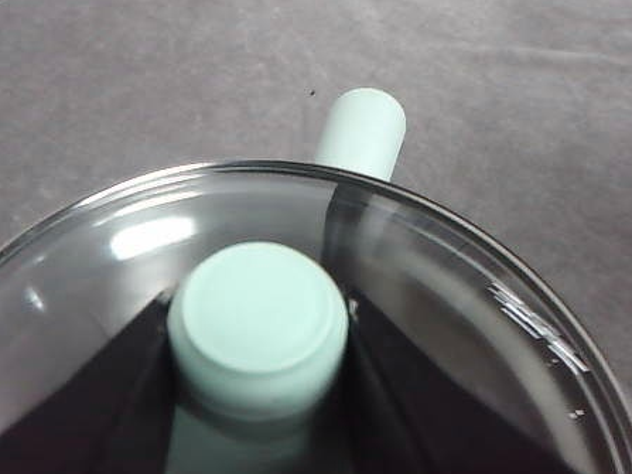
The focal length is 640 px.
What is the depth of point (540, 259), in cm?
34.7
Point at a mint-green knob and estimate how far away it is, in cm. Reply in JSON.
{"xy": [258, 320], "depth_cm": 9.8}
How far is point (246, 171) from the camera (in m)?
0.17
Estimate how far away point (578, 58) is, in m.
0.49
